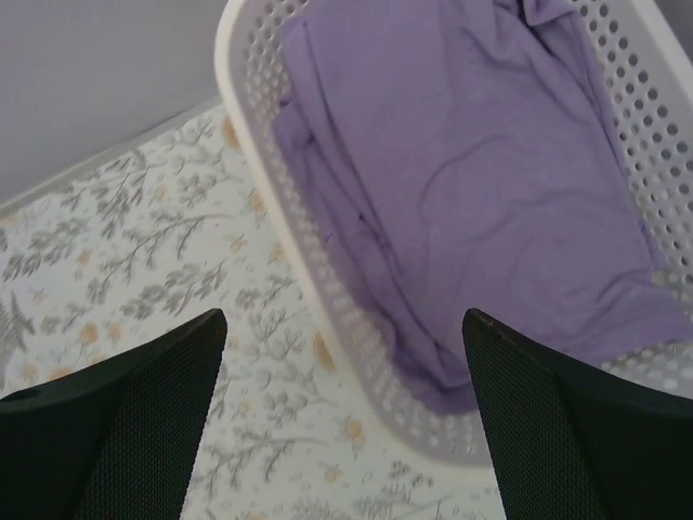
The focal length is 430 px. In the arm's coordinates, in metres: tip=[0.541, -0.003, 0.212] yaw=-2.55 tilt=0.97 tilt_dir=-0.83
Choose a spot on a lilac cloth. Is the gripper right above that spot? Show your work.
Lilac cloth: at (444, 127)
Spot straight below the gripper: (391, 310)
Error right in the picture ≈ 0.039 m
Error up in the picture ≈ 0.129 m
Picture right, in the arm's axes = (cos(yaw), sin(yaw)) = (cos(-2.55), sin(-2.55)) = (-0.830, -0.558)
Picture up, in the arm's axes = (-sin(yaw), cos(yaw)) = (0.558, -0.830)
Move = error right × picture right + error up × picture up = 0.039 × (-0.830, -0.558) + 0.129 × (0.558, -0.830) = (0.040, -0.129) m
New position = tip + move = (0.541, -0.003) + (0.040, -0.129) = (0.581, -0.132) m
Length of the move = √(0.040² + (-0.129)²) = 0.135 m
Lined up (within 0.02 m)? 0.135 ≥ 0.02, so no
